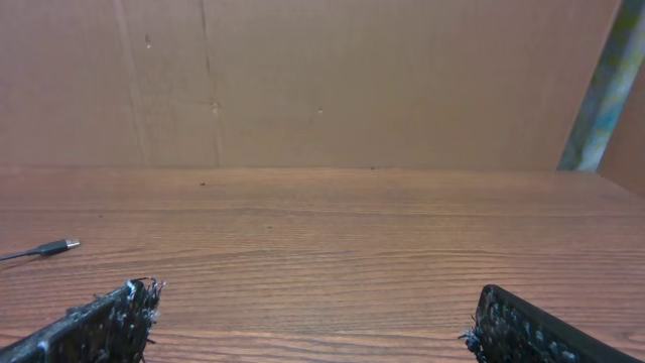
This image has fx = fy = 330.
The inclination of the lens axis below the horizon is 26 degrees.
